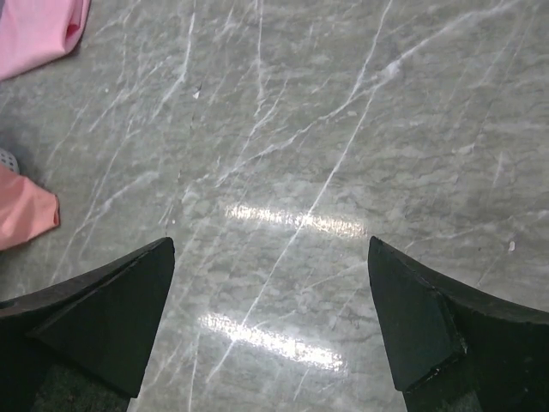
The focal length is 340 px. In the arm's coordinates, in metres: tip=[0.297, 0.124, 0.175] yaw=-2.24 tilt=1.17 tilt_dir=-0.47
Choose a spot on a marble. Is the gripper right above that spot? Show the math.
Marble: at (269, 133)
Spot straight below the gripper: (359, 268)
Offset right in the picture ≈ -0.087 m
Offset up in the picture ≈ 0.143 m
Picture right, in the arm's axes = (cos(yaw), sin(yaw)) = (cos(-2.24), sin(-2.24)) = (-0.620, -0.784)
Picture up, in the arm's axes = (-sin(yaw), cos(yaw)) = (0.784, -0.620)
Move = offset right * picture right + offset up * picture up = -0.087 * (-0.620, -0.784) + 0.143 * (0.784, -0.620) = (0.166, -0.020) m
Target = tip + move = (0.297, 0.124) + (0.166, -0.020) = (0.463, 0.104) m
Distance to move = sqrt(0.166^2 + (-0.020)^2) = 0.167 m
Lined up (within 0.02 m)? 0.167 >= 0.02, so no
